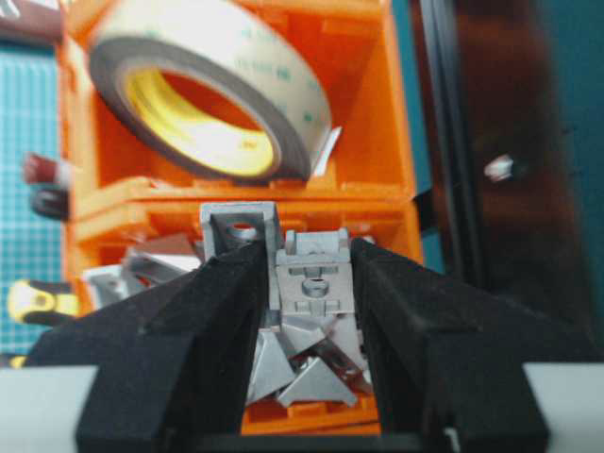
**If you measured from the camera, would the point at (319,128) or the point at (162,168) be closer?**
the point at (319,128)

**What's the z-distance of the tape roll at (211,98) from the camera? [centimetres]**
33.6 cm

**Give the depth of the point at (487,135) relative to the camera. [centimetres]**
28.4 cm

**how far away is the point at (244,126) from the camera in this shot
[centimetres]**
33.8 cm

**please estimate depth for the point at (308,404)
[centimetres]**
28.0 cm

